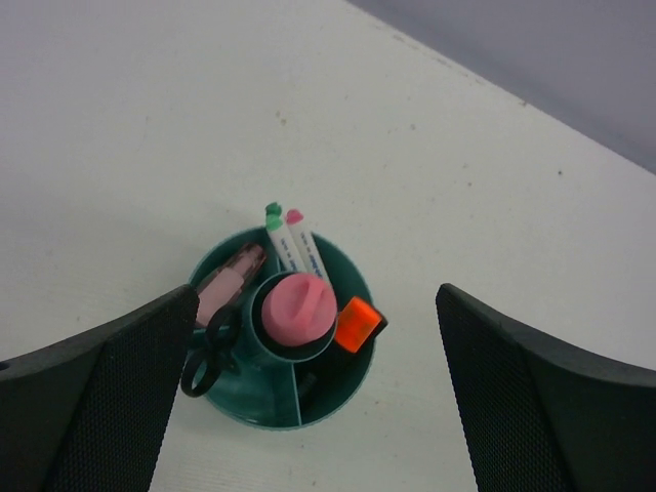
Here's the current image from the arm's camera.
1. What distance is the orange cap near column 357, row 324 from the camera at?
Around 289 millimetres
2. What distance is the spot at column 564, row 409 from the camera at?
Around 74 millimetres
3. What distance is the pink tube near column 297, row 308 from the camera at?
Around 230 millimetres
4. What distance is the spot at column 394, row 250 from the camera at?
Around 459 millimetres
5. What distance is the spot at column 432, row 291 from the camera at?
Around 460 millimetres
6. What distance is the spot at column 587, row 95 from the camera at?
Around 648 millimetres
